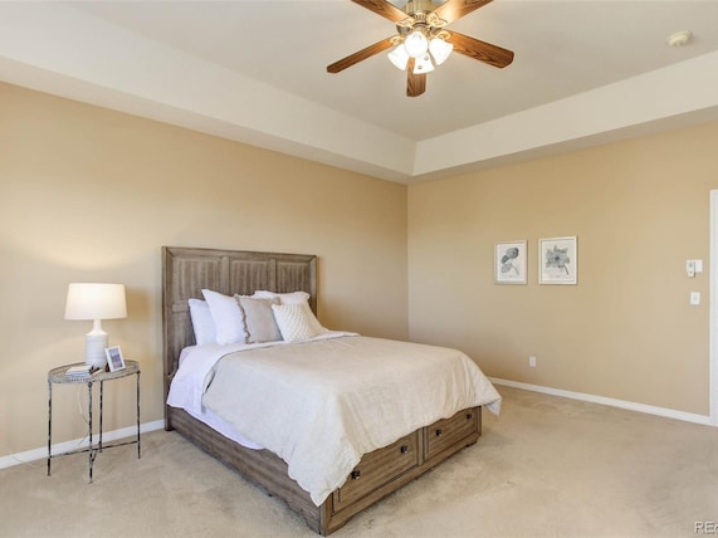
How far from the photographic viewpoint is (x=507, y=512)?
7.44 ft

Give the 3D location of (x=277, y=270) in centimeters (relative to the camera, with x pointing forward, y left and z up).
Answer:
(442, 86, -2)

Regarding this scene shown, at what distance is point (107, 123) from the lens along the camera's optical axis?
3.39 metres

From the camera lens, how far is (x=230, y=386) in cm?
275

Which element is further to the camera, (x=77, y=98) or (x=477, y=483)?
(x=77, y=98)

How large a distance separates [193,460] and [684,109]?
470 cm

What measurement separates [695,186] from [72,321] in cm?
531

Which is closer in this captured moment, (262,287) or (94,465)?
(94,465)

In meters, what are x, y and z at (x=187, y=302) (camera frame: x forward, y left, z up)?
(3.70, 1.50, -0.29)

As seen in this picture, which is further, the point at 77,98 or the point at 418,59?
the point at 77,98

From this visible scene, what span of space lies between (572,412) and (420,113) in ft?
11.0

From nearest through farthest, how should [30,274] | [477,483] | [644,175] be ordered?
[477,483]
[30,274]
[644,175]

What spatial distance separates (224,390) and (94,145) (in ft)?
7.24

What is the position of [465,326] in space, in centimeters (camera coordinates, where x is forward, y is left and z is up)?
(531, -139, -74)

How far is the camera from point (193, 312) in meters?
3.60

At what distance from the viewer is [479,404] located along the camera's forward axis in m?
3.03

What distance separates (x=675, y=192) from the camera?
146 inches

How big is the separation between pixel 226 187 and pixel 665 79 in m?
4.00

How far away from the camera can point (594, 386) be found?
13.8ft

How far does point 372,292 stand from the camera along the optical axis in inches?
215

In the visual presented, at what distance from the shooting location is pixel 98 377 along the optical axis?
2.78 m

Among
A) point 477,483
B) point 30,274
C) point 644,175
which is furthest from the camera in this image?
point 644,175

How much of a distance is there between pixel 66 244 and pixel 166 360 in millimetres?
1184
